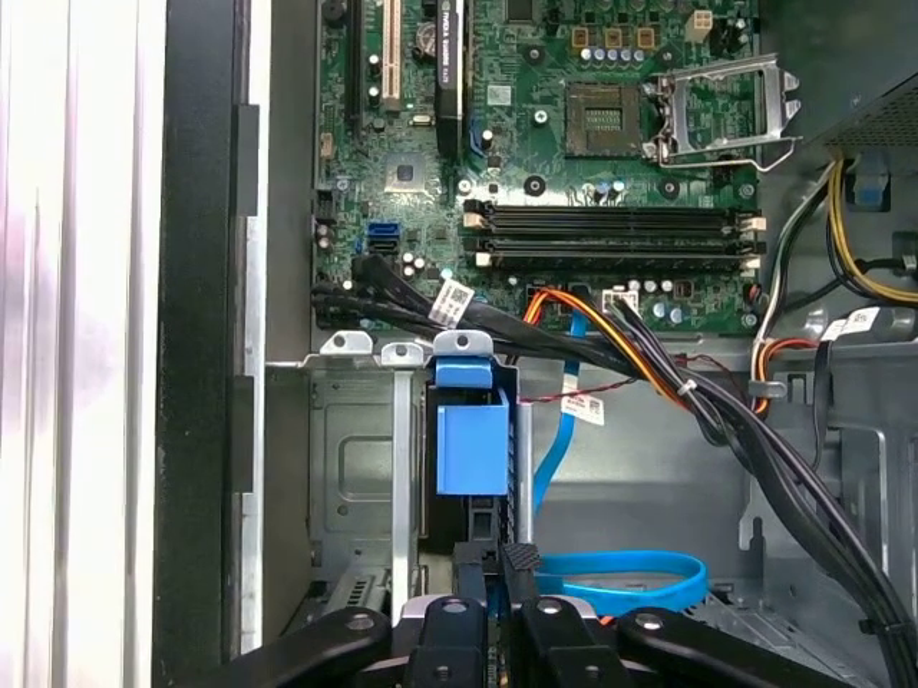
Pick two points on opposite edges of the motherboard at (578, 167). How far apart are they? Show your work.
Real size ≈ 23.9 cm
Edge pixels: (319, 167), (753, 167)
Size in pixels = 753 - 319 = 434 px
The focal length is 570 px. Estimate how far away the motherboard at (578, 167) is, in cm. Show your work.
Depth = focal length * real size / size in pixels = 570 * 23.9 / 434 = 31.4 cm
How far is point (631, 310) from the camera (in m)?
0.27
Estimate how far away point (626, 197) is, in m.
0.31
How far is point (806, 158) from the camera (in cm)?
30.3
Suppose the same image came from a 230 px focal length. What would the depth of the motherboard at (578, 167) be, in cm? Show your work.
Depth = focal length * real size / size in pixels = 230 * 23.9 / 434 = 12.7 cm
